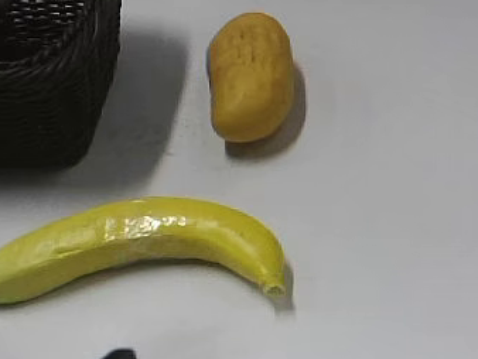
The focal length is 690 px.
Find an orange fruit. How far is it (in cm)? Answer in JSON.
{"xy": [252, 75], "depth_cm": 48.5}
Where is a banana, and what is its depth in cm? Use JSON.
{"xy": [129, 248], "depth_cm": 41.9}
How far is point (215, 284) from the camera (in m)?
0.43
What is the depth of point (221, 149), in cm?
51.2
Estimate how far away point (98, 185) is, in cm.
49.2
